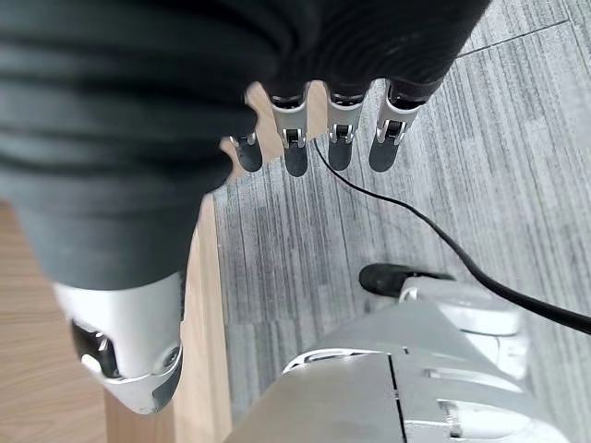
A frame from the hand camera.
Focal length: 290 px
The distance between the lens and the spot at pixel <160, 281> is 2.6 inches.
The distance between the lens and the spot at pixel <341, 250> is 25.7 inches.
The distance between the lens and the spot at pixel <110, 411> is 29.8 inches.
The distance between the lens and the spot at pixel <428, 150> is 23.9 inches.
The distance between the lens and the spot at pixel <576, 260> is 19.4 inches.
The distance between the lens and the spot at pixel <107, 401> is 30.2 inches.
